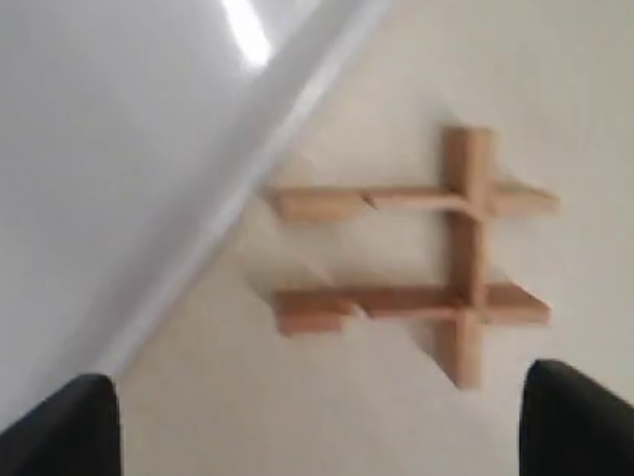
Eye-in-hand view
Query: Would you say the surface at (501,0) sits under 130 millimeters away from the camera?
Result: No.
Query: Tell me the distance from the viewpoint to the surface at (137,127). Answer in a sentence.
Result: The surface at (137,127) appears at a camera distance of 21.2 centimeters.
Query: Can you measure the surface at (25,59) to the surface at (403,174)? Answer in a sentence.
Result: The vector from the surface at (25,59) to the surface at (403,174) has a length of 11.0 centimeters.
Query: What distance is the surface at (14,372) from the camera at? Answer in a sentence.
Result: The depth of the surface at (14,372) is 21.7 centimeters.
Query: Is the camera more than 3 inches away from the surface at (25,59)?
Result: Yes.
